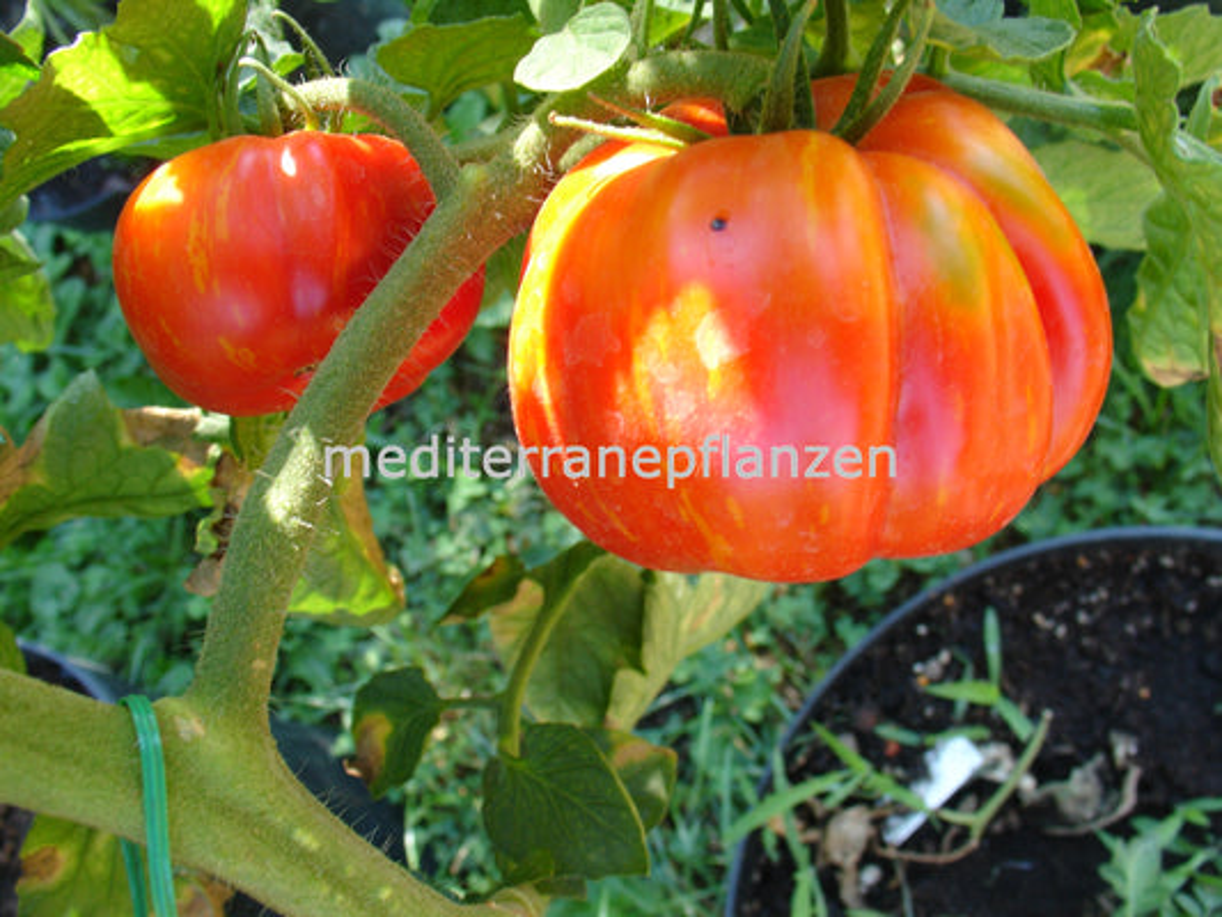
the ribbed tomato at (808, 340) measured width (cm):
9.0
3D distance between the ribbed tomato at (808, 340) and the hairy green stem at (1046, 104) (cm):
8.5
grip width for the hairy green stem at (1046, 104) (cm):
0.5
